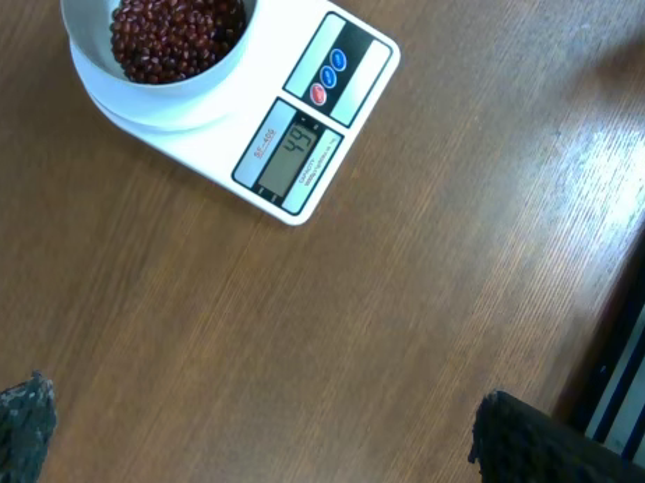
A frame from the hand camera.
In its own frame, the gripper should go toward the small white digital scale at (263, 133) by 0.6 cm left and 0.7 cm up.
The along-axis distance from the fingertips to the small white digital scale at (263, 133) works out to 25.4 cm.
